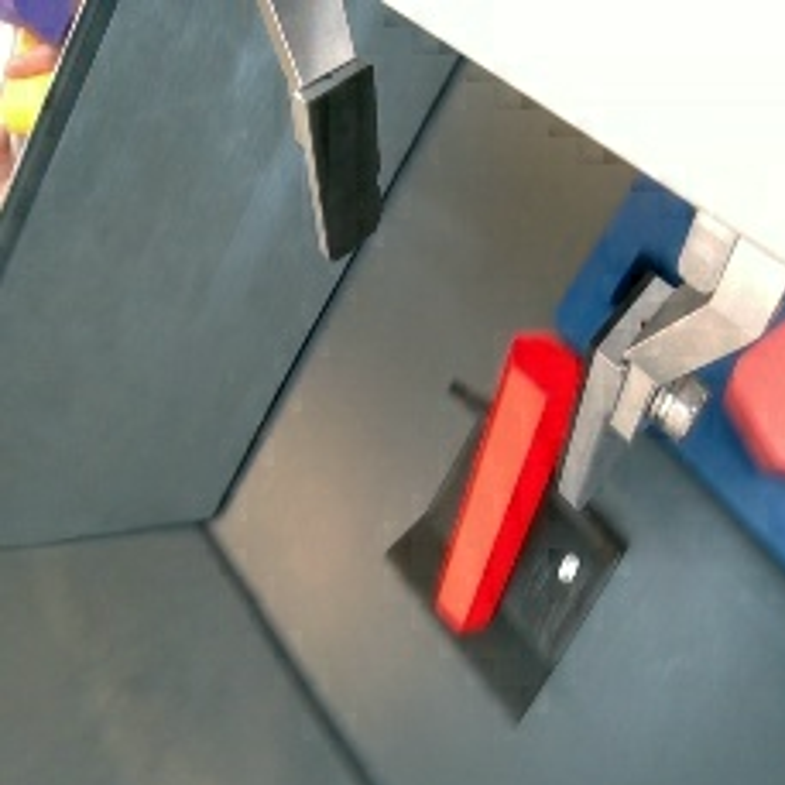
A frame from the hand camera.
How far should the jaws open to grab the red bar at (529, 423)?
Approx. 0.038 m
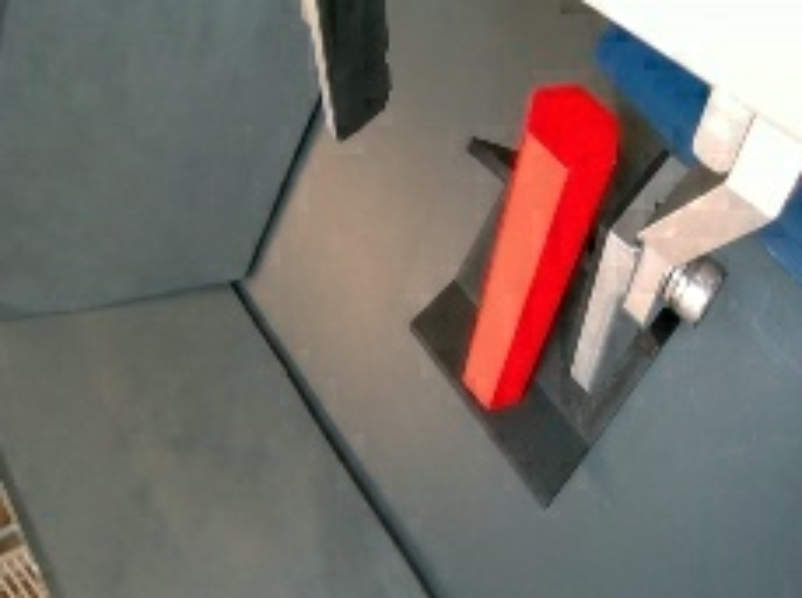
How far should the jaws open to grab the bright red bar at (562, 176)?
Approx. 0.036 m
